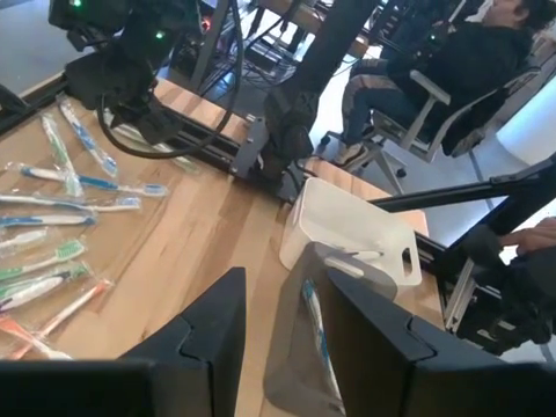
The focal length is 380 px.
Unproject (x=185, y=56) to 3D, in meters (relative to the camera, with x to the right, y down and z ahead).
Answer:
(-0.584, -0.963, 2.341)

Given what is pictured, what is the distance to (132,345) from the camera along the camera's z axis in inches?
15.05

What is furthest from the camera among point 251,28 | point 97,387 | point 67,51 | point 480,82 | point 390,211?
point 251,28

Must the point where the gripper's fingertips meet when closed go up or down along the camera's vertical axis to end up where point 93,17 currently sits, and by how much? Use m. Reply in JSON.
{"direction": "up", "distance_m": 0.209}

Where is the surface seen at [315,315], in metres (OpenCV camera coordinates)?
(0.048, 0.140, 0.492)

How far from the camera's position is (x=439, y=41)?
1.865 metres

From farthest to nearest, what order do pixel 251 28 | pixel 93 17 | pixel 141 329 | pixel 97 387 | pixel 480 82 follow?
pixel 251 28, pixel 480 82, pixel 141 329, pixel 93 17, pixel 97 387

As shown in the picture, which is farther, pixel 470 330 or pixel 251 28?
pixel 251 28

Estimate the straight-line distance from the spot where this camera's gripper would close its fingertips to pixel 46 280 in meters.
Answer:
0.359

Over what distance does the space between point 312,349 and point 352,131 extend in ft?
6.715

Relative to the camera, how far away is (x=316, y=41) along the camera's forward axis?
517 mm

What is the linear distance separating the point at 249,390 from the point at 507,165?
4.318 meters

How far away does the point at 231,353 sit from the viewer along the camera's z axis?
7.4 centimetres

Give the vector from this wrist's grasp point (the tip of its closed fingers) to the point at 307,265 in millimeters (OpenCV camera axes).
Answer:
(35, 56, 393)

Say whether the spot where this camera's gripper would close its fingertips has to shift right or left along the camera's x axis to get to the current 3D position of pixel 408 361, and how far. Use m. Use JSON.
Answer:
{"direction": "right", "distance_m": 0.017}

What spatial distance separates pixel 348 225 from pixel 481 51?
1.612 m

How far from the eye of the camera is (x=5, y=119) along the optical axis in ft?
1.622

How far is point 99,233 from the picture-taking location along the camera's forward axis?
0.454 meters

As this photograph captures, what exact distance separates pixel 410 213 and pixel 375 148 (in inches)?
68.57

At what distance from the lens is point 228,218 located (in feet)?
1.880

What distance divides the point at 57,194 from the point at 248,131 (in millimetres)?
370

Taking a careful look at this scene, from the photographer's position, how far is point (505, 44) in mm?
1764

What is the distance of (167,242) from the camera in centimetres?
49.1

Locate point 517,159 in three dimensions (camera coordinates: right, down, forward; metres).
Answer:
(2.501, -0.515, 4.064)

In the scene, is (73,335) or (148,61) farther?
(148,61)

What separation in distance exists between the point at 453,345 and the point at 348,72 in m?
2.593

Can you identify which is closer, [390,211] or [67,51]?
[390,211]
